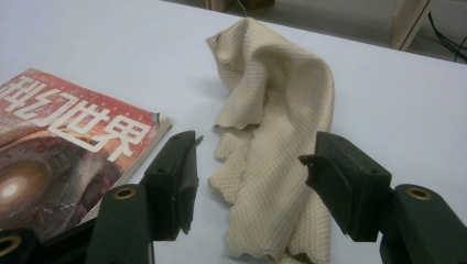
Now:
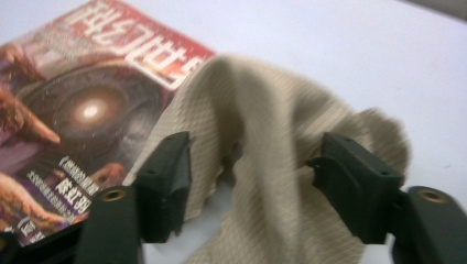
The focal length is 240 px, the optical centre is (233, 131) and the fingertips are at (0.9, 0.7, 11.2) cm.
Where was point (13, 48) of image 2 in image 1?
out of view
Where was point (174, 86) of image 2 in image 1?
[98, 147]
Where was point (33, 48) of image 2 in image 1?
out of view
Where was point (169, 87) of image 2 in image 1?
[92, 149]
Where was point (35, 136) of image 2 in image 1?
out of view
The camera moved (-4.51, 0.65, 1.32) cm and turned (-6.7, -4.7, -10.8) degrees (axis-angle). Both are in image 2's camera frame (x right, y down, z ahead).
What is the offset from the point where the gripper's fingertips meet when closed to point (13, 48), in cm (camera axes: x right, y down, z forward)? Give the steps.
Match in image 1: out of view, so can't triangulate
Depth ≈ 20.0 cm
Right of the camera = (x - centre x) * depth / focal length = (13 - 233) * 20.0 / 240 = -18.3 cm
Down from the camera = (y - centre y) * depth / focal length = (48 - 131) * 20.0 / 240 = -6.9 cm
Offset = (right, down, depth) - fingertips = (-18.3, -6.9, 20.0) - (0.9, 0.7, 11.2) = (-19.2, -7.6, 8.8) cm
Would closing now pinch that exact spot? no
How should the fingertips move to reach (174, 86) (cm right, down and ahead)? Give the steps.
Match in image 1: (98, 147)
Lens distortion: small
Corrected for the turn = (98, 147) rotated by (6.7, 4.7, 10.8) degrees = (124, 96)
Parallax in x = 124 - 174 = -50 px
Pixels from centre = 124 - 233 = -109 px
Depth = (focal length * move right - pixels from centre * move ahead) / parallax = (240 * (-4.51) - (-109) * 1.32) / (-50) = (-1082.4 - (-143.88)) / (-50) = -938.52 / (-50) = 18.8 cm
Right of the camera = (x - centre x) * depth / focal length = (174 - 233) * 18.8 / 240 = -4.6 cm
Down from the camera = (y - centre y) * depth / focal length = (86 - 131) * 18.8 / 240 = -3.5 cm
Offset = (right, down, depth) - fingertips = (-4.6, -3.5, 18.8) - (0.9, 0.7, 11.2) = (-5.5, -4.2, 7.6) cm
Would closing now pinch that exact spot? no
